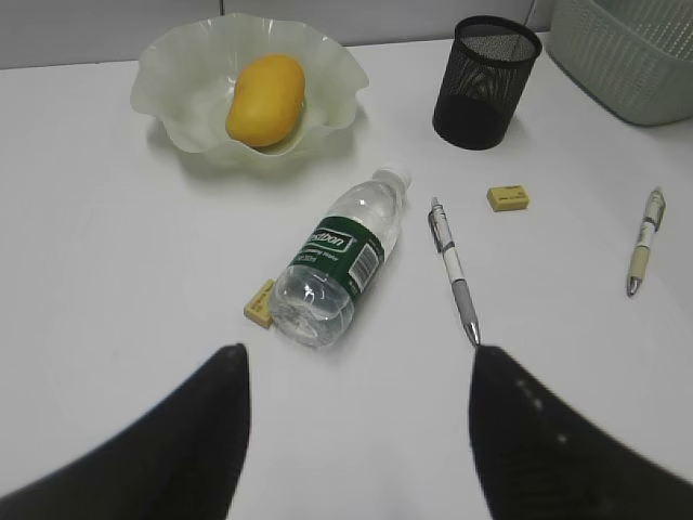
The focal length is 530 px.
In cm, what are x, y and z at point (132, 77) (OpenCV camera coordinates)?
(-23.1, -17.4, 57.8)

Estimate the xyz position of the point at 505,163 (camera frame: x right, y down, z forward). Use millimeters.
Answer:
(160, -77, 541)

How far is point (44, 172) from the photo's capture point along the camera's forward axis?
47.4 centimetres

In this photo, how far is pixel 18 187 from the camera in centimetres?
46.0

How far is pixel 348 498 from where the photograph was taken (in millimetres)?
320

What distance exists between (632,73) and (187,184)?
468mm

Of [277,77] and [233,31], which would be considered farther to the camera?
[233,31]

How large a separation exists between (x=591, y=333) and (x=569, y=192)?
0.526 ft

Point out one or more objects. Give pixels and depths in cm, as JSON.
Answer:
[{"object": "desk", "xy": [109, 282], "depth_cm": 40.6}, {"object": "bottle", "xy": [338, 255], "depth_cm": 37.0}]

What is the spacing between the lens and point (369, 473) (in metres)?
0.331

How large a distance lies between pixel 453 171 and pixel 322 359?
0.243 meters

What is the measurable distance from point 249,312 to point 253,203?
0.121 meters

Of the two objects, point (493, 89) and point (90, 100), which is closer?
point (493, 89)

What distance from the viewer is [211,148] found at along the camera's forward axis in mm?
450

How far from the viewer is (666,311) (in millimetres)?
436

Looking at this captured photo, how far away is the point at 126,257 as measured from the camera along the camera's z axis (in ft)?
1.385

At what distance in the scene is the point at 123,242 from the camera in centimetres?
43.1
